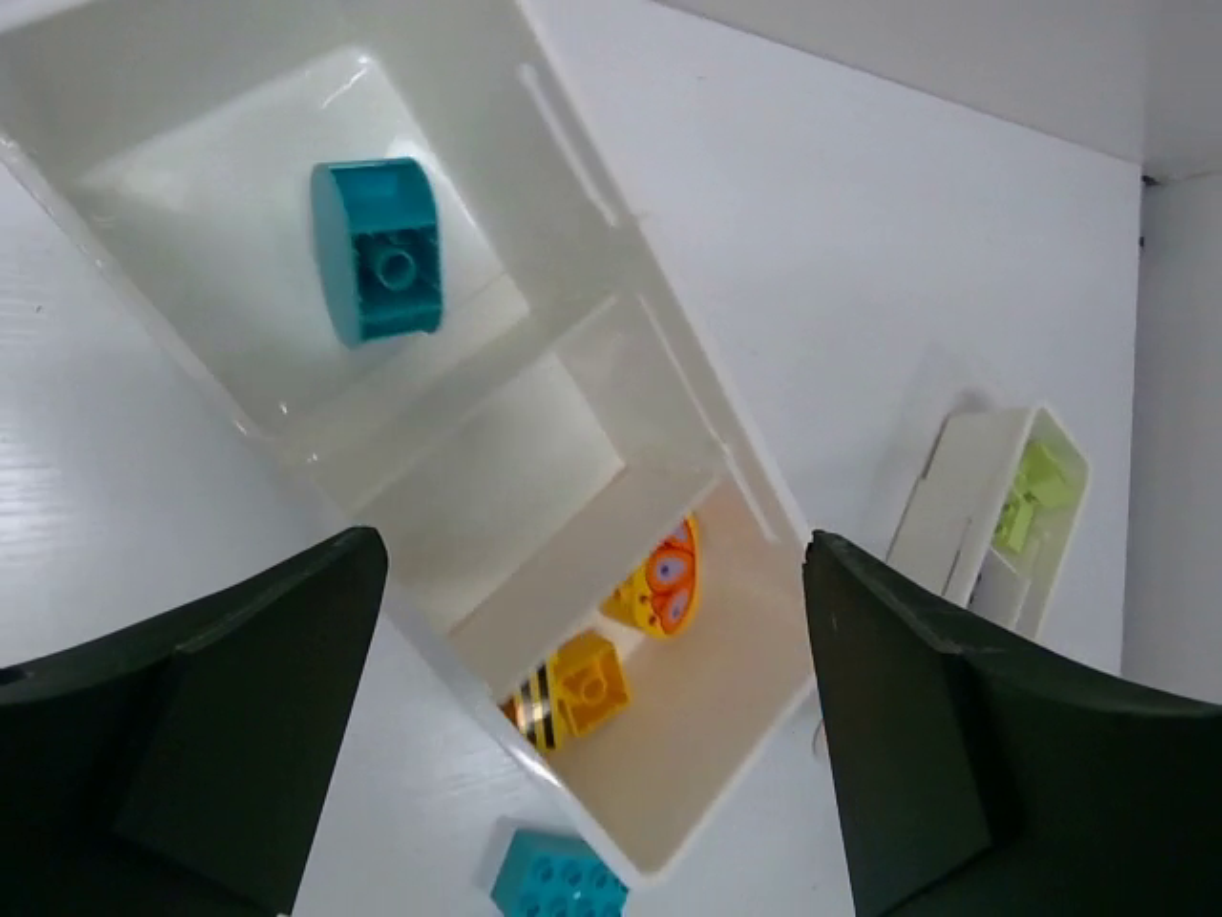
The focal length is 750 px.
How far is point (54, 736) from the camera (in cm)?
6.5
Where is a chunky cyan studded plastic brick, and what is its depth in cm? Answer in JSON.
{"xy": [554, 877], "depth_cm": 33.5}
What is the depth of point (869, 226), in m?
0.45
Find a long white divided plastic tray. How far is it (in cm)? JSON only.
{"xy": [524, 447], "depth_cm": 33.4}
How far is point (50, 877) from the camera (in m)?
0.07
